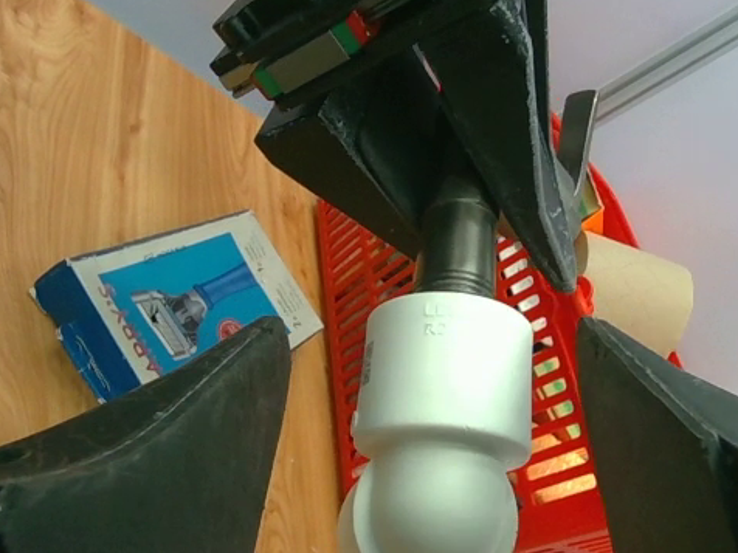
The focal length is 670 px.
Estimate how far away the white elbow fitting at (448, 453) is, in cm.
13.6
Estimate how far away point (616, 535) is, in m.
0.129
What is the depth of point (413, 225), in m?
0.169
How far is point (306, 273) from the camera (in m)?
0.616
